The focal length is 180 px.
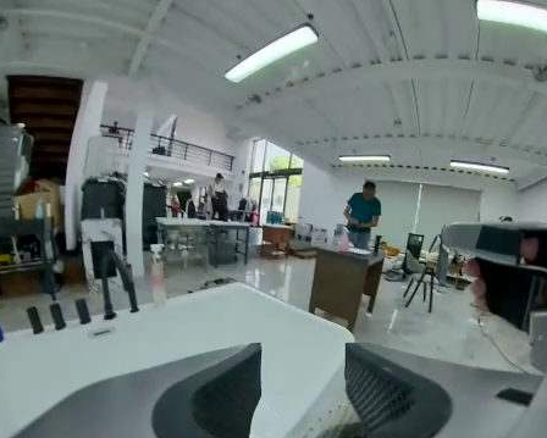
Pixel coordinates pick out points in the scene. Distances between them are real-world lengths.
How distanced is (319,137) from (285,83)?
1903 millimetres

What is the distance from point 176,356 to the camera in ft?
2.190

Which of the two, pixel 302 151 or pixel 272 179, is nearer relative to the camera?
pixel 302 151

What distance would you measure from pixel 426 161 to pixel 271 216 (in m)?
4.924

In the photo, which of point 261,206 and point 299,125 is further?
point 261,206

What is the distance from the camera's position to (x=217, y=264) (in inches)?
133.75

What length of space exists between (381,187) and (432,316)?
14.497ft

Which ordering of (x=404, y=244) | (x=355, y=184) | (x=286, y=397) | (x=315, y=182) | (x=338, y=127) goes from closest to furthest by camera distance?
(x=286, y=397), (x=338, y=127), (x=404, y=244), (x=355, y=184), (x=315, y=182)

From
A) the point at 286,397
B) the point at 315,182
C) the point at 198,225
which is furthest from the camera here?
the point at 315,182

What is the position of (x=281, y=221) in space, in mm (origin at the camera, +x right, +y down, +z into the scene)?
(266, 79, 6380)

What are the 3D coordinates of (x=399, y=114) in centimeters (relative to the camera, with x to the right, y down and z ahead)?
(193.8, -179.4, 244.8)

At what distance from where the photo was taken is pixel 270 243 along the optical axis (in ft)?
14.199

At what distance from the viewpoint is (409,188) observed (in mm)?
4649

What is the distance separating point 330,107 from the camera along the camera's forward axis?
2.903m

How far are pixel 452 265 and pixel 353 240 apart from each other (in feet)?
11.449

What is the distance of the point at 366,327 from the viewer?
1500 millimetres

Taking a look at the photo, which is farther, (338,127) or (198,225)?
(338,127)

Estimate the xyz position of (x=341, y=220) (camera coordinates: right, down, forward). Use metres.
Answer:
(2.168, -0.001, 5.712)

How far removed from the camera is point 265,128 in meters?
3.945

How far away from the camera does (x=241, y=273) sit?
302.5cm

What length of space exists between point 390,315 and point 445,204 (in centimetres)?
438.0

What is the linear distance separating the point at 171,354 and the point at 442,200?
6293mm

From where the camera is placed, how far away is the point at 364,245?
101.91 inches
